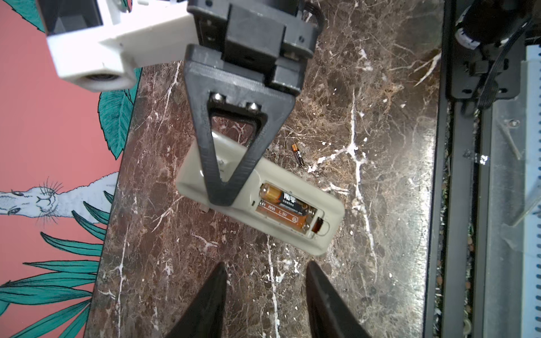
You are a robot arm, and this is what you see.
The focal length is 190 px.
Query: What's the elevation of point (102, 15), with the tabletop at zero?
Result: 29.6 cm
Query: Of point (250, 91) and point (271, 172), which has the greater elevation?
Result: point (250, 91)
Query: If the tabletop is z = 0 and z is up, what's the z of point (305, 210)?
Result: 19.6 cm
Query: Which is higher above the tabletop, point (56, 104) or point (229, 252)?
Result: point (56, 104)
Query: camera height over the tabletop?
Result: 34.6 cm
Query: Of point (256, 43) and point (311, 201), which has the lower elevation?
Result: point (311, 201)
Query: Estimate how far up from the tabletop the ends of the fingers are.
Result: 25.3 cm
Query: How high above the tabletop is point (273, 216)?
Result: 20.8 cm
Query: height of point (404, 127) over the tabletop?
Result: 0.0 cm
